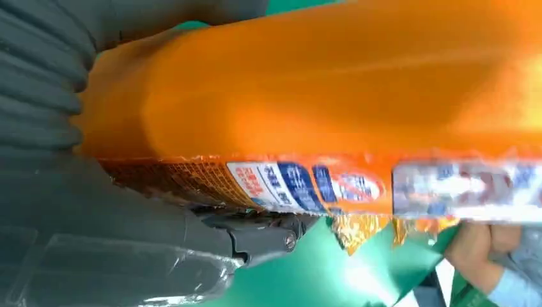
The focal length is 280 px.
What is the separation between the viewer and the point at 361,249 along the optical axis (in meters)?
0.46

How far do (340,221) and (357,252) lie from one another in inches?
4.27

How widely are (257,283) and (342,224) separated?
0.467 ft

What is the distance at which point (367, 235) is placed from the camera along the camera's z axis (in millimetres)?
441

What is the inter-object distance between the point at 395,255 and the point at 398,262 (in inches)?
1.36

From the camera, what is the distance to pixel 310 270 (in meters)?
0.41

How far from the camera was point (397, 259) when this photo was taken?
54.9 cm

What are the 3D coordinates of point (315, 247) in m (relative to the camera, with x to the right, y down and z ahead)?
(0.063, 0.132, 0.396)

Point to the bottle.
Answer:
(332, 82)

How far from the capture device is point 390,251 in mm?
517

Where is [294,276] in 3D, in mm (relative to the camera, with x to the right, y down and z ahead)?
(33, 174, 397)

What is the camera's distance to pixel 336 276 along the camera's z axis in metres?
0.46

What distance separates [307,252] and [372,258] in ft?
0.56

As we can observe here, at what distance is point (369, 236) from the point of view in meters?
0.45

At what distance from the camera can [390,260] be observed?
53.3 centimetres
